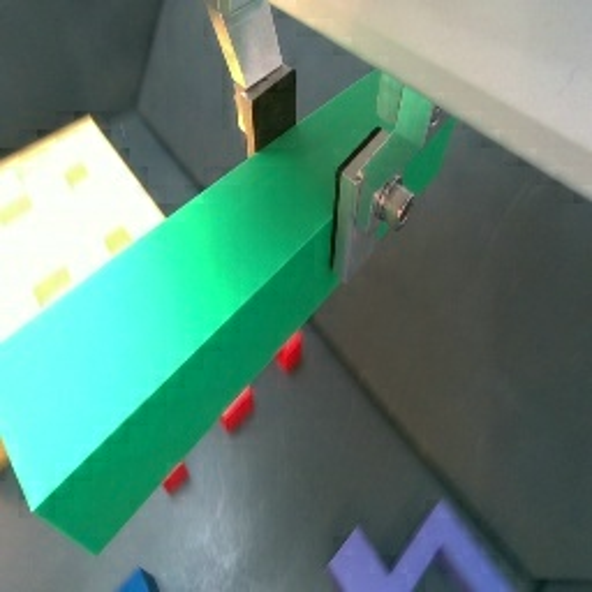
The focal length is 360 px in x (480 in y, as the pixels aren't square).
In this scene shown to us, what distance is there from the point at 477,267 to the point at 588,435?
120 mm

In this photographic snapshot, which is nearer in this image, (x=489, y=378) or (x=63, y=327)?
(x=63, y=327)

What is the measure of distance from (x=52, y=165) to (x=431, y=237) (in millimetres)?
417

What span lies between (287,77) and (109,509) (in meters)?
0.134

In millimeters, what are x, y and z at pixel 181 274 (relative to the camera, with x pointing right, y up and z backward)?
(-35, 5, -115)

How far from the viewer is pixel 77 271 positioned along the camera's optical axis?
348 millimetres

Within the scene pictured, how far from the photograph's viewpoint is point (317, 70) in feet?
1.227

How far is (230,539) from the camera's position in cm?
29.5

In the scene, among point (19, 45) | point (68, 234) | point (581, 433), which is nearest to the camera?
point (581, 433)

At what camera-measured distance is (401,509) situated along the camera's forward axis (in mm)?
311

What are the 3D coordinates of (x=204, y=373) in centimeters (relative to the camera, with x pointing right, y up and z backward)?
(-2.6, -1.8, -10.9)

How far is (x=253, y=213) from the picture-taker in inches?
5.15

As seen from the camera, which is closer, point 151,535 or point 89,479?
point 89,479

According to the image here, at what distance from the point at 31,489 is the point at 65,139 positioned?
44.6 cm

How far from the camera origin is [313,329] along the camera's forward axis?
38.9cm

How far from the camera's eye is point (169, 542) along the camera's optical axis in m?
0.293

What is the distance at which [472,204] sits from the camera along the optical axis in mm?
297

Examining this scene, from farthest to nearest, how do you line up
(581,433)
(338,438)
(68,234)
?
(68,234) → (338,438) → (581,433)

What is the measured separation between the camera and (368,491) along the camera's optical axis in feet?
1.041

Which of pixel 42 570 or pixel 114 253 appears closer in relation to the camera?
pixel 42 570

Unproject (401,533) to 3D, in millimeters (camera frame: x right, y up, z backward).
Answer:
(95, -151, -303)

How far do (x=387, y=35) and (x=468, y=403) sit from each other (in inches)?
11.51

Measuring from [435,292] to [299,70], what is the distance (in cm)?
22.7
